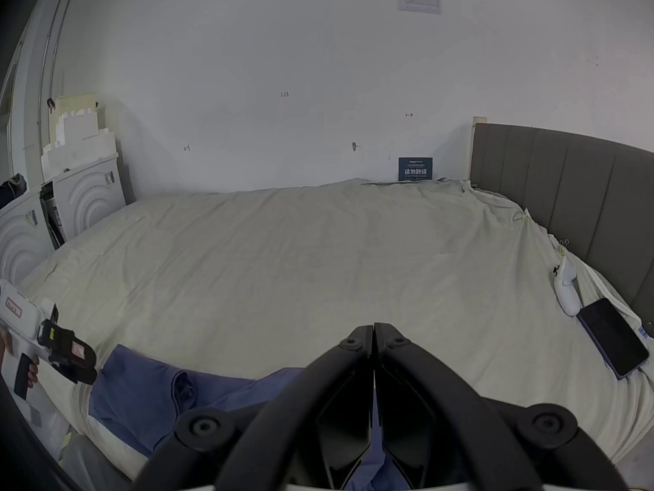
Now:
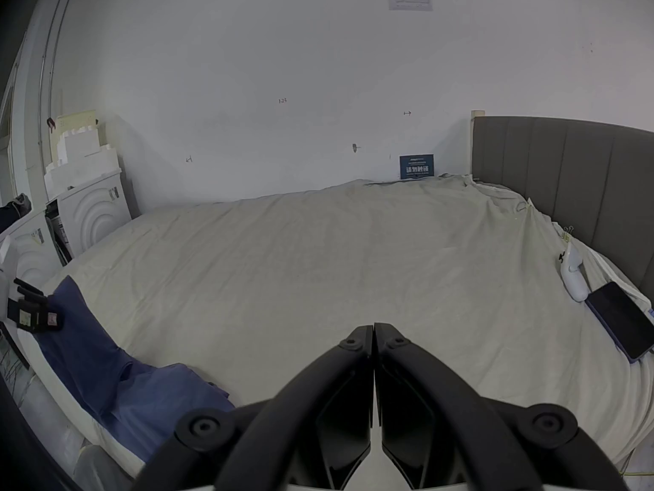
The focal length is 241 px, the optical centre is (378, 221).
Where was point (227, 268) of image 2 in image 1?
[220, 262]
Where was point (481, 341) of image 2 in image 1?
[472, 350]
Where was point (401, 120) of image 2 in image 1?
[403, 122]
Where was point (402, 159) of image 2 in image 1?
[401, 160]
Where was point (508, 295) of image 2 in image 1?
[501, 305]
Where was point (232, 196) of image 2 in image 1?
[228, 188]
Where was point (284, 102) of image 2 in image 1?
[286, 96]
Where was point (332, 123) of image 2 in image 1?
[333, 120]
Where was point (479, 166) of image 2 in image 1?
[478, 173]
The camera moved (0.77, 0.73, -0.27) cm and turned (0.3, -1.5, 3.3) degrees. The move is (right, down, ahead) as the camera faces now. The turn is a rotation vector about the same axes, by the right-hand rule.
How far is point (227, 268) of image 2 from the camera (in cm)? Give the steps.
Match in image 1: (220, 262)
Lens distortion: too large to triangulate
Estimated depth ≈ 50.7 cm
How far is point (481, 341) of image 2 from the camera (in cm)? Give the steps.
Match in image 1: (472, 350)
Lens distortion: too large to triangulate
Estimated depth ≈ 29.9 cm
